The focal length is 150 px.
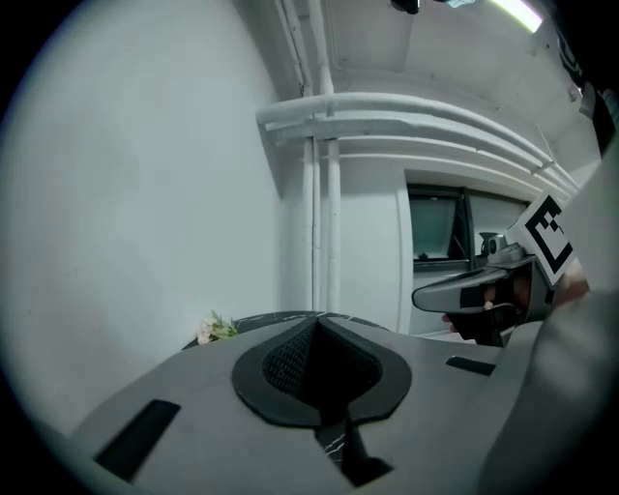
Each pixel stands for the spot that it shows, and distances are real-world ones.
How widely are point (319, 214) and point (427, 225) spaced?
50.76 inches

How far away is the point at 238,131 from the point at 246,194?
0.375m

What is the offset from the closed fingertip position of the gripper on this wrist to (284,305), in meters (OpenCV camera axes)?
(-0.247, 0.453, 1.080)

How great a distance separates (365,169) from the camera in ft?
3.729

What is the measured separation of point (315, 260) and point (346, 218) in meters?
0.425

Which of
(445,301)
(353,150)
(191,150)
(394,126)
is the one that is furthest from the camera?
(353,150)

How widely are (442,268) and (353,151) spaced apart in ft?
4.883

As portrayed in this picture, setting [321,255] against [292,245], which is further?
[292,245]

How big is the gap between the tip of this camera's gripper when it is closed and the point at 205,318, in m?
0.591

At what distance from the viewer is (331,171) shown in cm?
99.4

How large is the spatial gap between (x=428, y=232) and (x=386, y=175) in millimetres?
868

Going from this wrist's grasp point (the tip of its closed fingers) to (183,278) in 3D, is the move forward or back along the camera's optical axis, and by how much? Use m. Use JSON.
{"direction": "forward", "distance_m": 0.293}

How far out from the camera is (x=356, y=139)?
3.484ft

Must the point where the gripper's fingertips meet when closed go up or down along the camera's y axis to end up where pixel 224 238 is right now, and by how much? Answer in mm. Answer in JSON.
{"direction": "up", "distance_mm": 94}

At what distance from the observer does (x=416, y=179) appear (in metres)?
1.207

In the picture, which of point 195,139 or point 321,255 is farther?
point 321,255

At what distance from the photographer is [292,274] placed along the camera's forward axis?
3.904 ft

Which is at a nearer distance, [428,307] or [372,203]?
[428,307]

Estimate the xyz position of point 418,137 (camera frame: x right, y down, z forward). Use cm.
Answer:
(83.4, -86.5, 84.7)

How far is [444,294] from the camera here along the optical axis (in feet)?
0.365

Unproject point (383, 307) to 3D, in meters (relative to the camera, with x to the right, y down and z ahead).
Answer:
(0.565, 0.490, 1.058)

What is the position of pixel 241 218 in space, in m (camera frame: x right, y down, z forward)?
(-0.390, -0.153, 0.746)

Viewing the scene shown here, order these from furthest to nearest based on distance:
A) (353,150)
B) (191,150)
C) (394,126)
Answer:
(353,150) → (394,126) → (191,150)

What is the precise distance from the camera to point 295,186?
124.1cm

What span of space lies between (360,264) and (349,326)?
1.057m

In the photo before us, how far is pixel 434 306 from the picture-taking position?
118mm

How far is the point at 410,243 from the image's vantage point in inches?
40.96
